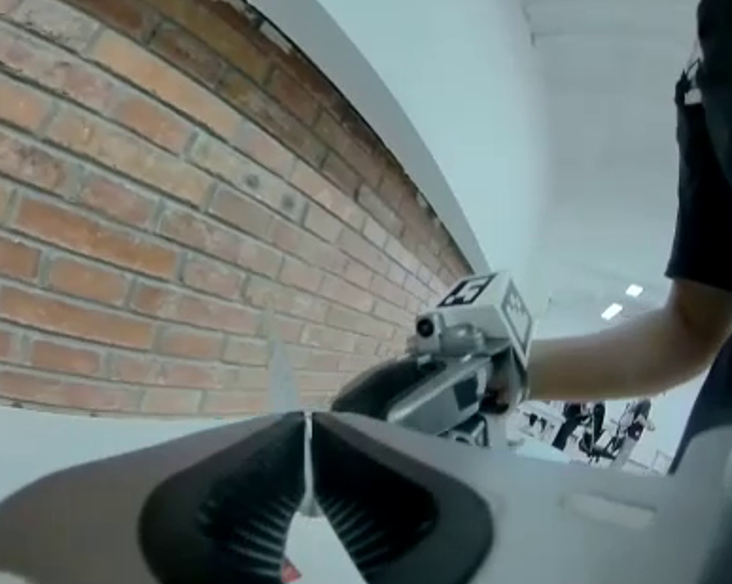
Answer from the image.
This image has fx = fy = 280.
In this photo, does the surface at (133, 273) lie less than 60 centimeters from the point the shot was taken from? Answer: yep
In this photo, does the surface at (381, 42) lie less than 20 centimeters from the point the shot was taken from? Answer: nope
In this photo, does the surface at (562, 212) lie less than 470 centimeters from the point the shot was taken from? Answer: yep
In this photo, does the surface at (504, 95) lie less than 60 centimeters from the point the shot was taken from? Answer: nope
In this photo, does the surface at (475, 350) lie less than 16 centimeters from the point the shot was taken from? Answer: nope
